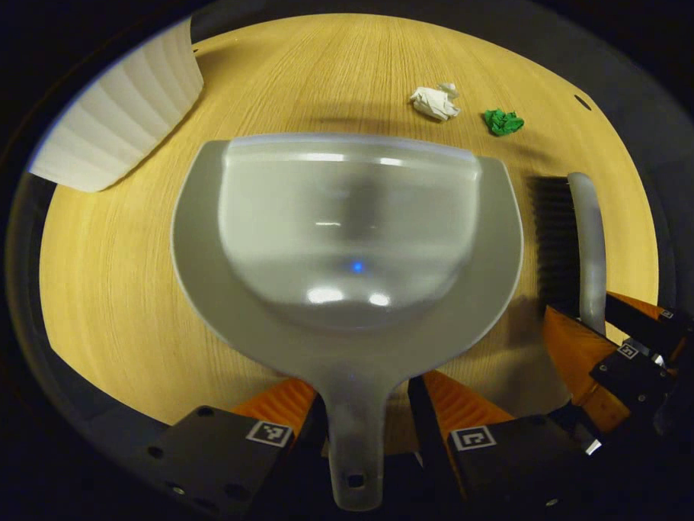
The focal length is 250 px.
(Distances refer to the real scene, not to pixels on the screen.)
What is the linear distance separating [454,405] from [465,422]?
0.049 feet

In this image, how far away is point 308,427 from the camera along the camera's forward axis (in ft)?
0.246

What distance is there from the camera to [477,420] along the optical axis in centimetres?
6.9

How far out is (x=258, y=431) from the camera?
2.52 inches

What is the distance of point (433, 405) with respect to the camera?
8.7 cm

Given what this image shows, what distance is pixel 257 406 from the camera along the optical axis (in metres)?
0.088

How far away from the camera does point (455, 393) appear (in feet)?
0.310

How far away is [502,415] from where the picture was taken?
0.224 ft

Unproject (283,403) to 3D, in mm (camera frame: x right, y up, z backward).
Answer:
(-32, -74, -93)

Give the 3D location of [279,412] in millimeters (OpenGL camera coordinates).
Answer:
(-32, -75, -85)

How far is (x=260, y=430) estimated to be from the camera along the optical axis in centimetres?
6.5
